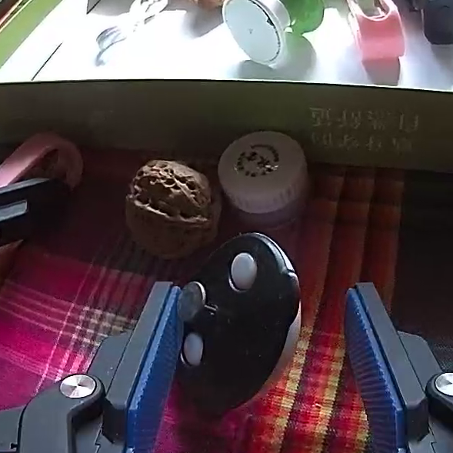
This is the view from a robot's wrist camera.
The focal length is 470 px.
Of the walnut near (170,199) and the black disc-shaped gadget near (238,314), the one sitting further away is the walnut.
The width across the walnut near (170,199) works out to 2.8cm.
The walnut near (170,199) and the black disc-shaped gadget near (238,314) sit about 4.2cm from each other.
